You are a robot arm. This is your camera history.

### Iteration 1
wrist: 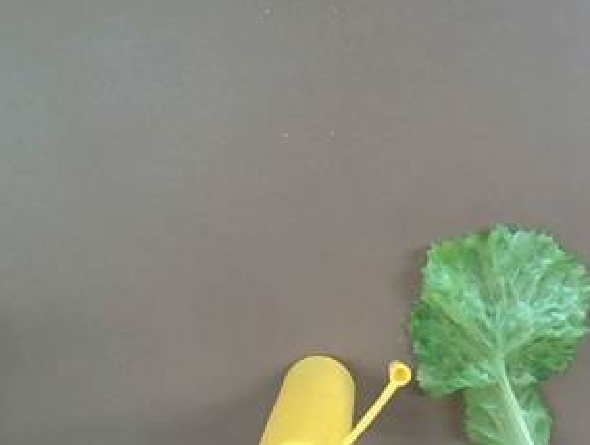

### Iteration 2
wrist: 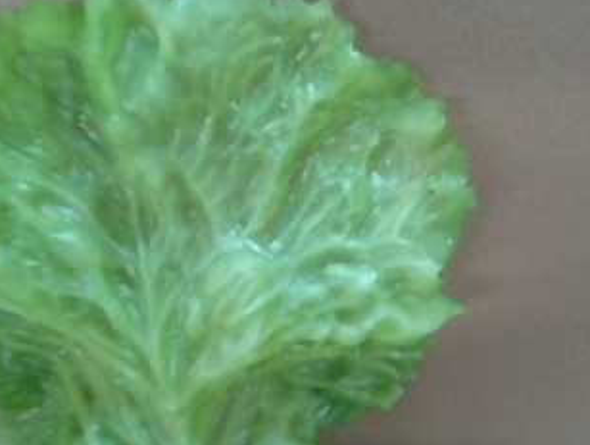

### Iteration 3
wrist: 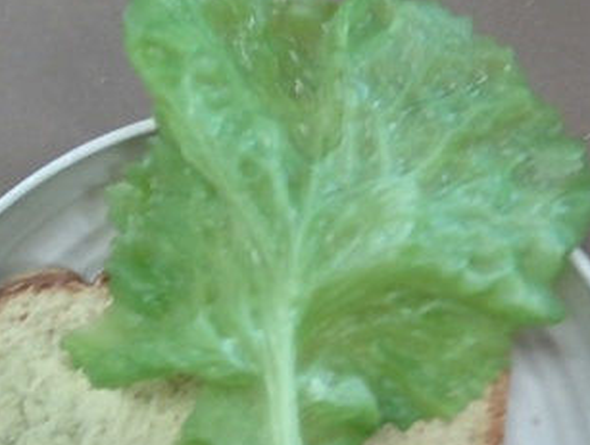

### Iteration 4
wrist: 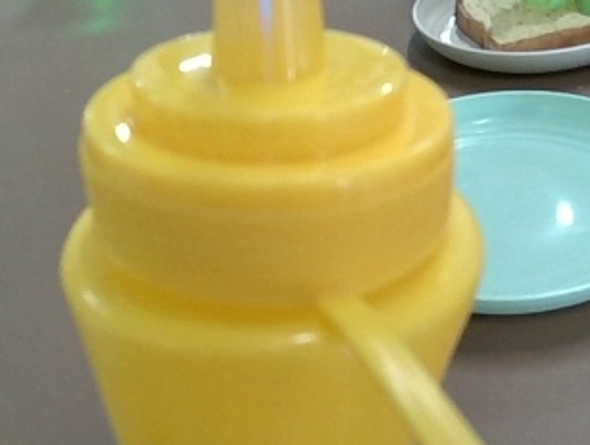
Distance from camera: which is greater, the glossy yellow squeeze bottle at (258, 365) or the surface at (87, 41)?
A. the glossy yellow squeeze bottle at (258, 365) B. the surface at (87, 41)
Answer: B
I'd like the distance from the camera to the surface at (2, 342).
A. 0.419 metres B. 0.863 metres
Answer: A
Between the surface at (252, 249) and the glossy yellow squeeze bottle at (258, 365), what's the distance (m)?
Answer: 0.010 metres.
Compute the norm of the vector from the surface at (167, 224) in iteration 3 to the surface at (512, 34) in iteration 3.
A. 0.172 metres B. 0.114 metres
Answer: B
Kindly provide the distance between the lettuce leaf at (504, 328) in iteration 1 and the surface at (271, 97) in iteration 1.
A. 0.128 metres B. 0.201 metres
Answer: B
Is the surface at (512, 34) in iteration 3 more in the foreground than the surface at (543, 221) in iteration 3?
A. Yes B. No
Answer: B
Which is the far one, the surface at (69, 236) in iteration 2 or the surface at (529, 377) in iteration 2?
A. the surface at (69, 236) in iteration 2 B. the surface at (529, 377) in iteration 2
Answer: B
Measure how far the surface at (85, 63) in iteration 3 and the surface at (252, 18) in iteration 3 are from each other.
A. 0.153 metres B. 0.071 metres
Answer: B
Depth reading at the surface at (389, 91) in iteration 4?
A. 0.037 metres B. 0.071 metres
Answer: B
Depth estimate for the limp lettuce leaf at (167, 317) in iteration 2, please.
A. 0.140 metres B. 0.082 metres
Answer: A
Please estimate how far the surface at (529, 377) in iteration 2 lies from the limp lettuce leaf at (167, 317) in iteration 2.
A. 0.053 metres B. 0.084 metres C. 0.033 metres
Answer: B
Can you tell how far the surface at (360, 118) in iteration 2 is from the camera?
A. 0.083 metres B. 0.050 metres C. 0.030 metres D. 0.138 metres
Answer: D
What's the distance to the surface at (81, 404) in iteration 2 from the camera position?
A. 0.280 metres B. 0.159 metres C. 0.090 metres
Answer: B
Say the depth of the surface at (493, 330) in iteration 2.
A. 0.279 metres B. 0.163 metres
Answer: B
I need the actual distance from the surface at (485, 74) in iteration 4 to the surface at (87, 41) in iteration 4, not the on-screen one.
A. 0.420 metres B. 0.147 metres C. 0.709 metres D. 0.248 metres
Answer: A
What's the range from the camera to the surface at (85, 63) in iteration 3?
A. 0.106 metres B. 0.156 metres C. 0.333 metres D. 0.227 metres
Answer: D
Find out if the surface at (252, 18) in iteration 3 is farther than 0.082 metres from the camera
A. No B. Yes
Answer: B
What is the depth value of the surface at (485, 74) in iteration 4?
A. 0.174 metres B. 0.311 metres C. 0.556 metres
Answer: C
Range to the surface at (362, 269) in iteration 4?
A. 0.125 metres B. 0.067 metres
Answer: B
